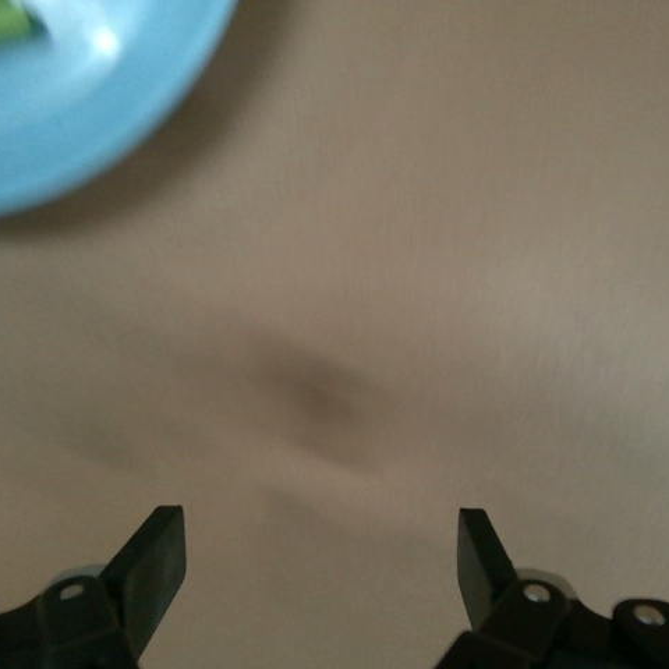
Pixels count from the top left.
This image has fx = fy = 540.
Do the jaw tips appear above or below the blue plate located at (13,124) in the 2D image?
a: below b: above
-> a
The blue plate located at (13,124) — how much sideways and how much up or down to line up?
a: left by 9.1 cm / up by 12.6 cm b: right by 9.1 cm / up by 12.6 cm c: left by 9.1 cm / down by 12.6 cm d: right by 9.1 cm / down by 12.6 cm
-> a
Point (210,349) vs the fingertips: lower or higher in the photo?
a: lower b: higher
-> b
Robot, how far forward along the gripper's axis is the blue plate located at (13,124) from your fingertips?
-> 0.6 cm
